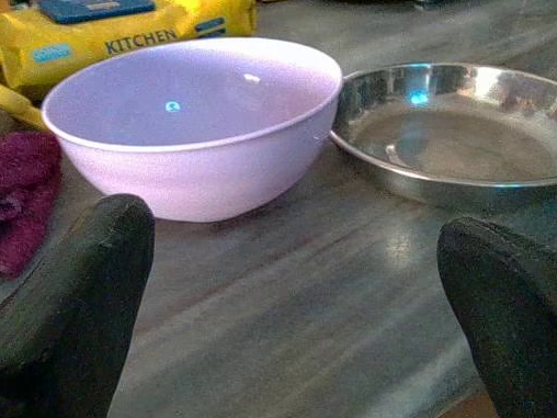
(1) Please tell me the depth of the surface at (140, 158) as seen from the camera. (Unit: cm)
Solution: From where the picture was taken, the surface at (140, 158) is about 16.6 cm away.
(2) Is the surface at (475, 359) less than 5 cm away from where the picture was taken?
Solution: no
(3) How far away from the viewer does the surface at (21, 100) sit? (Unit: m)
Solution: The surface at (21, 100) appears at a camera distance of 0.257 m.
